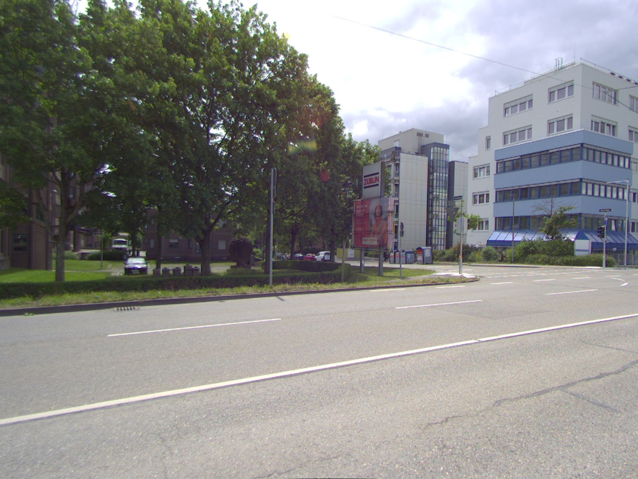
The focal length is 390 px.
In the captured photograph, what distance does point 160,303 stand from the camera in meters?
9.76

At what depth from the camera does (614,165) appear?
44.9 m

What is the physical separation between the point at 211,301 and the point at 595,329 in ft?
27.1

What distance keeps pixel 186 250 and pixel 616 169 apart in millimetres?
52883

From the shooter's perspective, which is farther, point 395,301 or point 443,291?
point 443,291

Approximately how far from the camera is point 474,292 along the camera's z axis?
12.0 m

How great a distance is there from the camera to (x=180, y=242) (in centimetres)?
5041

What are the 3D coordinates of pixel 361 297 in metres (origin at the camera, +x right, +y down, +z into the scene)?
(1.18, 1.54, 10.85)

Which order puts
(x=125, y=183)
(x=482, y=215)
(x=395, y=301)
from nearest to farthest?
(x=395, y=301) → (x=125, y=183) → (x=482, y=215)

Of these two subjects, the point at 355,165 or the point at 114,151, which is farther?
the point at 355,165

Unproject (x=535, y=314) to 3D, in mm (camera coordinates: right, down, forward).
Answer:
(4562, 1517, 8070)

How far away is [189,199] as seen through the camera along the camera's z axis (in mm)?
17508

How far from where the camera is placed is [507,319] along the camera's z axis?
743 centimetres

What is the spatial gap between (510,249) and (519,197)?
13372mm

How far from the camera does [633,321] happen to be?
7.33 m

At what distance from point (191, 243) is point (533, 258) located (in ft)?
126

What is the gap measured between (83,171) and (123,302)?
683 centimetres

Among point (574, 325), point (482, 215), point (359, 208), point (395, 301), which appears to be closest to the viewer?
point (574, 325)

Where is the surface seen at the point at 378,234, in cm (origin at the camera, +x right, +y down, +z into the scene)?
(365, -26, 2386)

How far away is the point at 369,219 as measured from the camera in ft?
80.7

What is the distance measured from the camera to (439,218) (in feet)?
240

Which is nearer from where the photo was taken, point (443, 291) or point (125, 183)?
point (443, 291)

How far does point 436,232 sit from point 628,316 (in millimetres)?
69364
